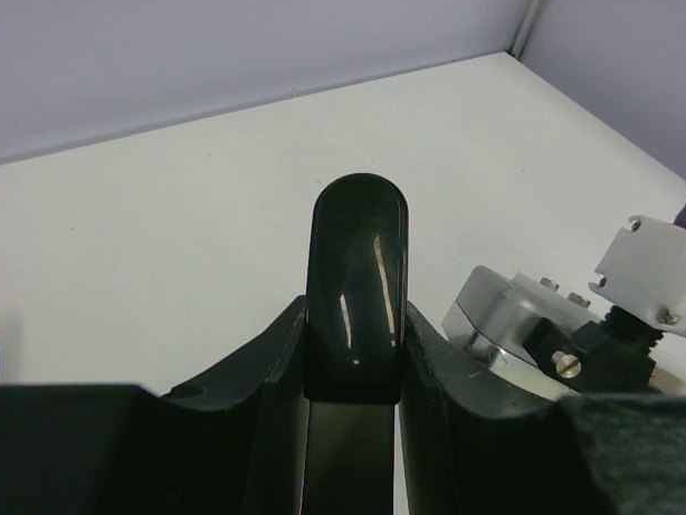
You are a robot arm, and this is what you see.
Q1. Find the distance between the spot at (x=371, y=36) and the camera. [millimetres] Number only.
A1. 613

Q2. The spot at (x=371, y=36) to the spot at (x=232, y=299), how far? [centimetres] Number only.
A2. 43.9

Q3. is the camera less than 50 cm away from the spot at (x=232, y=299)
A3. Yep.

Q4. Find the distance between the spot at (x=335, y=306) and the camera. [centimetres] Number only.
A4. 11.2

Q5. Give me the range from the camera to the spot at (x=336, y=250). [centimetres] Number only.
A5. 11.5

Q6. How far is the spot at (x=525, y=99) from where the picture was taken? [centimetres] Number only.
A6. 64.6

